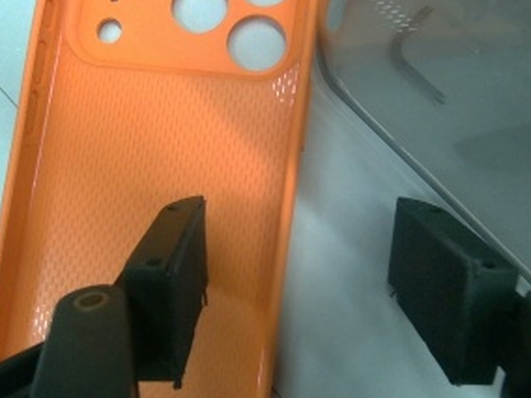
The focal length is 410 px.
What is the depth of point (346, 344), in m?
0.11
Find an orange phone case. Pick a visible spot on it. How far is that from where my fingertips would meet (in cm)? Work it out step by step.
Where the fingertips would meet: at (294, 232), depth ≈ 11.2 cm
Orange phone case: at (152, 126), depth ≈ 11.5 cm
Ahead = object depth - fingertip depth = 11.5 - 11.2 = 0.3 cm
Right of the fingertips ≈ -4.0 cm
Down from the fingertips ≈ -3.0 cm
Straight-line distance = √(ahead² + right² + down²) = √(0.3² + (-4.0)² + (-3.0)²) = 5.0 cm
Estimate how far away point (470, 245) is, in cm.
7.1
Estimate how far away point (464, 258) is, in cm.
6.8
